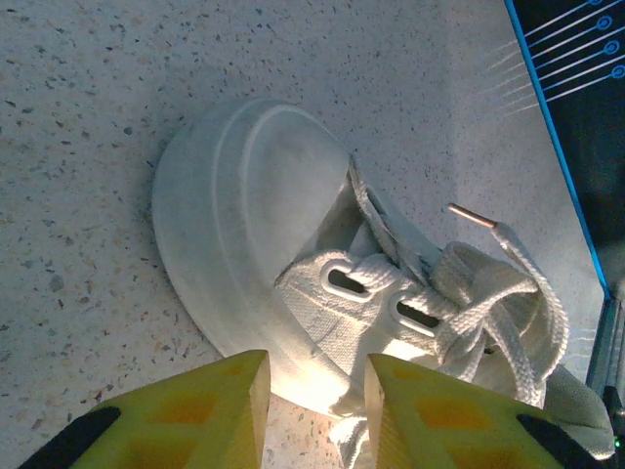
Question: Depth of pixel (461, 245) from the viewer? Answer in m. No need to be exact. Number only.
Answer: 0.14

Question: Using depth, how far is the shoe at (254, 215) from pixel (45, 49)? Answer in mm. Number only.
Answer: 97

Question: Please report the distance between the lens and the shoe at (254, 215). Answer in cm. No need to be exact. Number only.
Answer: 12

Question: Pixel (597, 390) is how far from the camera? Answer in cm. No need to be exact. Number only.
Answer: 50

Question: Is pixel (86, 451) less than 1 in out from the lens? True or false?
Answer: False.

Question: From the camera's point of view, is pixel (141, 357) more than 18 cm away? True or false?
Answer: False.

